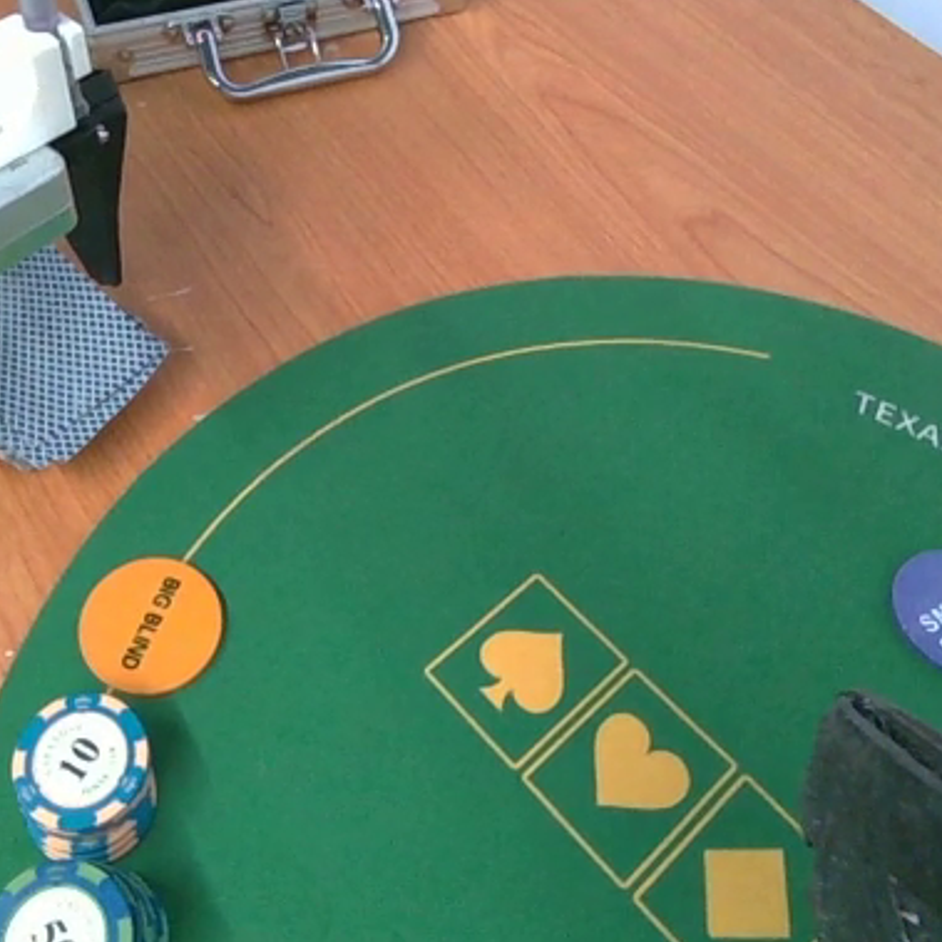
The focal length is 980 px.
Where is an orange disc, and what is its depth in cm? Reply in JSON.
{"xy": [150, 637], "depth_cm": 32.9}
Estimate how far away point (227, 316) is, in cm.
41.7
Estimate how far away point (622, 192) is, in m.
0.46
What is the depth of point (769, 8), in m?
0.55
